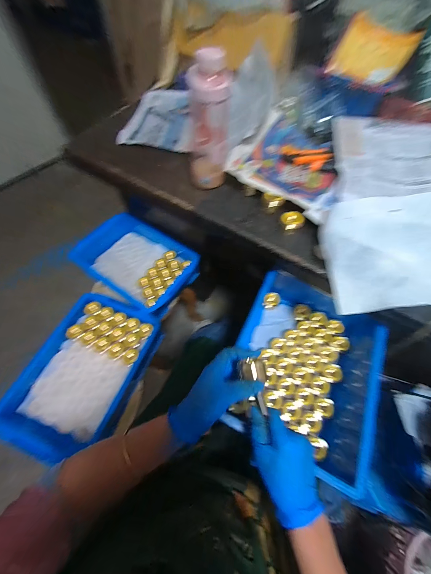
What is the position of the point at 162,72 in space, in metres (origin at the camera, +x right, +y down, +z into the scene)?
(-0.169, -0.677, 0.667)

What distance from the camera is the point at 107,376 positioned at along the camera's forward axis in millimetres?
532

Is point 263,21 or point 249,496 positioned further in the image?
point 263,21

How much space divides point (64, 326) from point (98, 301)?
10.0cm

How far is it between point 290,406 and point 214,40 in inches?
36.73

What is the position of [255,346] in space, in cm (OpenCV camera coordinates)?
(9.9, 14.7, 51.8)

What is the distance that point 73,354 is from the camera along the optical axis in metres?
0.55

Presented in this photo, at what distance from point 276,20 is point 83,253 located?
79.6 centimetres

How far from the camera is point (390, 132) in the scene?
507mm

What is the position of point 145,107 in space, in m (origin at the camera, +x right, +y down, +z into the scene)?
(-0.210, -0.539, 0.633)

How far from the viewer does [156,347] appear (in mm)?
630

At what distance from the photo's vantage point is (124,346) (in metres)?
0.56

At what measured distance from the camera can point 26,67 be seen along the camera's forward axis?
45.01 inches

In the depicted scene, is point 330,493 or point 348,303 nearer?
point 348,303

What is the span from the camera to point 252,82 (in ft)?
1.76

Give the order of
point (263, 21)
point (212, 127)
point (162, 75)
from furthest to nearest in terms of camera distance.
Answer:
point (162, 75), point (263, 21), point (212, 127)

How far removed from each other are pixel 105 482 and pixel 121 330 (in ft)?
1.15

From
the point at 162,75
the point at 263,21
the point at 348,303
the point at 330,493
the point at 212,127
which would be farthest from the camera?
the point at 162,75

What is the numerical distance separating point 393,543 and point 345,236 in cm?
97.9

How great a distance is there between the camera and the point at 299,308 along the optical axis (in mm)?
549

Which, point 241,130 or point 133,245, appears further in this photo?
point 133,245

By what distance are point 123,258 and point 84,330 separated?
10.89 inches

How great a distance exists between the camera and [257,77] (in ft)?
1.74
